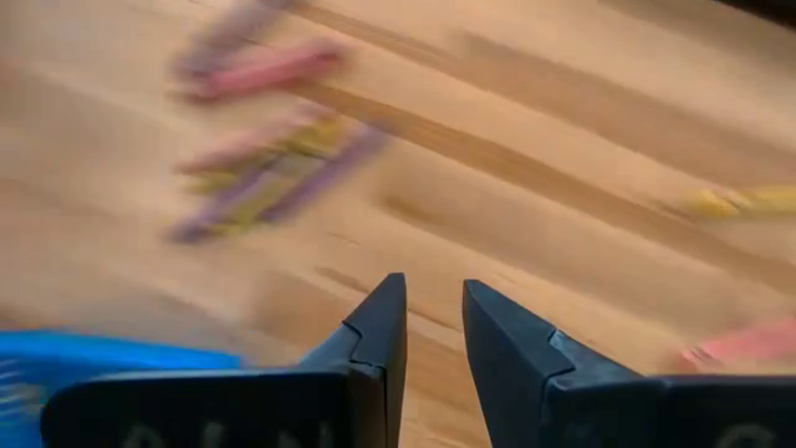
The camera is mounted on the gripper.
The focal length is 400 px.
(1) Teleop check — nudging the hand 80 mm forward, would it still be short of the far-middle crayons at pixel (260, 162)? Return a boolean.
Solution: true
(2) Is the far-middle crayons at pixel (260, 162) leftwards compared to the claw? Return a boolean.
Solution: true
